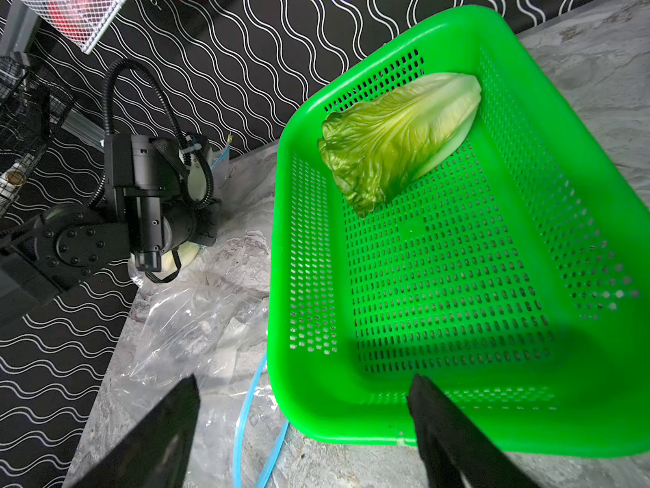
In terms of depth, which comes first from the camera: the green basket at (x=349, y=425) or the loose cabbage at (x=395, y=135)? Reply in plain English. The green basket is nearer.
Estimate how far from the lens point (x=116, y=218) is. Reply in plain English. About 27.0cm from the camera.
How much farther than point (x=358, y=403) is point (x=419, y=108) from the camera? Reply in plain English. By about 4.0cm.
Based on this photo, what's the distance between the green basket at (x=349, y=425) and the loose cabbage at (x=395, y=135)? Reply in plain English. They're about 23.5cm apart.
